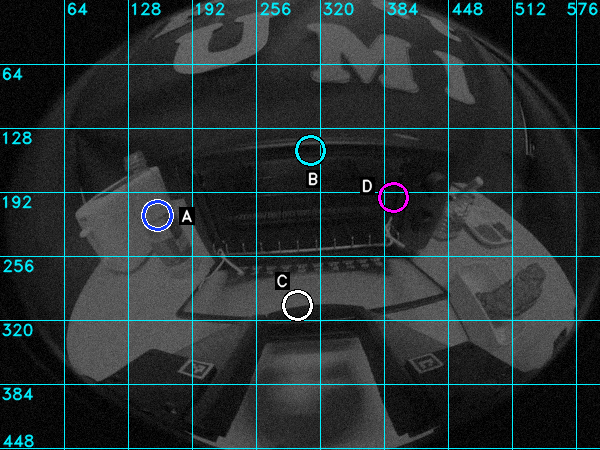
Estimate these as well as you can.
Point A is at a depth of 22 cm.
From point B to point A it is 21 cm.
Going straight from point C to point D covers 20 cm.
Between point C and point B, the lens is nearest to point B.
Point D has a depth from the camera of 24 cm.
